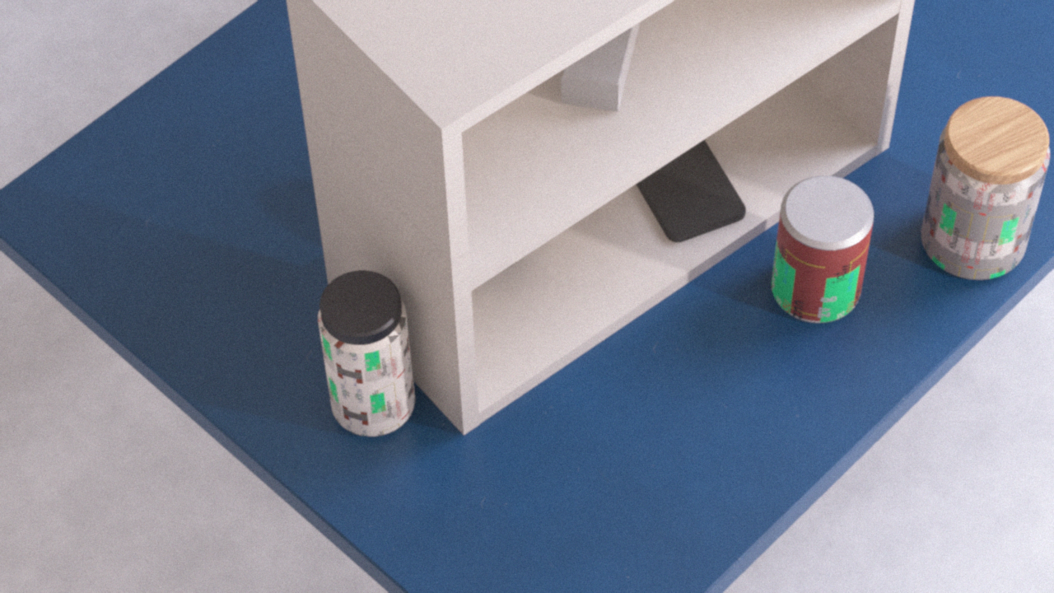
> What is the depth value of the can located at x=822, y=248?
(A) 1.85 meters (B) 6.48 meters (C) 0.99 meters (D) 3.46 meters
A
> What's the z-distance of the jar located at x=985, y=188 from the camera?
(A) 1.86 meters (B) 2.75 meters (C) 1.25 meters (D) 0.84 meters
A
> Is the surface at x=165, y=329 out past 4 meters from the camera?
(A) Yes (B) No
B
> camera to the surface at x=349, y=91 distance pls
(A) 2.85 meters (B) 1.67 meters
B
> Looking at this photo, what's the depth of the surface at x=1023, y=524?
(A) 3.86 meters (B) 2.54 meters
B
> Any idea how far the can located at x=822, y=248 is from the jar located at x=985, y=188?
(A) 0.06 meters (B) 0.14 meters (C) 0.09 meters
B
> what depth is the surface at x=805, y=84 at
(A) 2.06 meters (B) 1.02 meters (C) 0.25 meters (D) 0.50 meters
A
